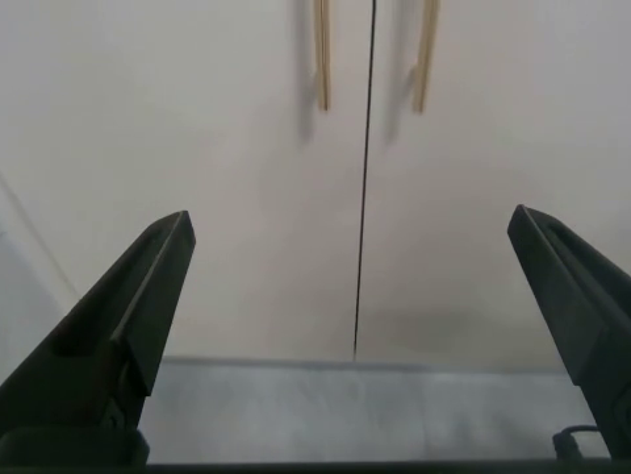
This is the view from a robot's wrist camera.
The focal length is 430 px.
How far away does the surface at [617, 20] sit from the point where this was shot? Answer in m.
0.316 m

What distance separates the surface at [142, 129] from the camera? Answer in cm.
38.9 cm

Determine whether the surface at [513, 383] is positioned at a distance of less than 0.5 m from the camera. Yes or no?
no

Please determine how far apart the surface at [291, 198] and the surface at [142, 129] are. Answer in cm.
15.3 cm

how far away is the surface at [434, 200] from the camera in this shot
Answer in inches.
17.5 in

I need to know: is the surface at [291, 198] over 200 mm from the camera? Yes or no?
yes

